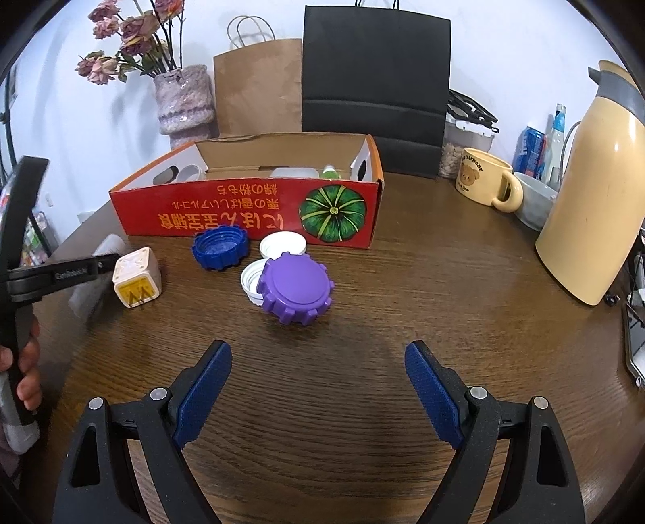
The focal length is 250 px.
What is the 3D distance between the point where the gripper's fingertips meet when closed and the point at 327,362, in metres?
0.028

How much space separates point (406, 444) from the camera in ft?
0.351

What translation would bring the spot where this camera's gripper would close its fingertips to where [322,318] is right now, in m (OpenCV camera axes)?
(0.001, -0.004, 0.045)

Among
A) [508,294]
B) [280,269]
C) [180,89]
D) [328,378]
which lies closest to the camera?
[328,378]

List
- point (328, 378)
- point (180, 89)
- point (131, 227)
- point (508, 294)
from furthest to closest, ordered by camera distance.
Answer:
1. point (180, 89)
2. point (131, 227)
3. point (508, 294)
4. point (328, 378)

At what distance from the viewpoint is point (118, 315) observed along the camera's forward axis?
0.550ft

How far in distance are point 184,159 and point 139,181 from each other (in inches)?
4.44

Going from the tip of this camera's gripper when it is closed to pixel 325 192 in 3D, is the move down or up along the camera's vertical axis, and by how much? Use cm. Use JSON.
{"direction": "up", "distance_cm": 10.3}

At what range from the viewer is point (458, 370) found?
0.139 m

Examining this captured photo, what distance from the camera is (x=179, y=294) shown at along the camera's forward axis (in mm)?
189

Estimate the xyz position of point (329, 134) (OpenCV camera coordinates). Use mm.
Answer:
(16, -223, 353)

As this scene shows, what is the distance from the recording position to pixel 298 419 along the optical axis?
0.397 feet

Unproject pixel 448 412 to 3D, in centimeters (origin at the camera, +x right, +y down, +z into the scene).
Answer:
(4.2, 4.6, 6.4)

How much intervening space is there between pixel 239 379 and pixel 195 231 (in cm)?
17.6

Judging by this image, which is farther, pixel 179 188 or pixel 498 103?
pixel 498 103

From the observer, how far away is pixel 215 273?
210mm

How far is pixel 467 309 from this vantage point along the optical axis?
0.177 meters

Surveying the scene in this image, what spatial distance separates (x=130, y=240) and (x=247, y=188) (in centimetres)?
19.8

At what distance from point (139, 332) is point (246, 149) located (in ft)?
1.152

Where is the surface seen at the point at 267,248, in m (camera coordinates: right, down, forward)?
(-0.044, -0.021, 0.209)

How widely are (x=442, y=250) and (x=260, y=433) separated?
231 mm

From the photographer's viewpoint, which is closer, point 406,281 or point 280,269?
point 280,269

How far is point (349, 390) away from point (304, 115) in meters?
0.417

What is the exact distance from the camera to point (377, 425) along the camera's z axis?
0.117m

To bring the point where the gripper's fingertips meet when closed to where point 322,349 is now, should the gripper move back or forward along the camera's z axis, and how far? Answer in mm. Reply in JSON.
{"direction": "forward", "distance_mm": 27}

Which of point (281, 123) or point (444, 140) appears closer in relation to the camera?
point (444, 140)

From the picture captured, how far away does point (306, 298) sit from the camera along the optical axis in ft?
0.523
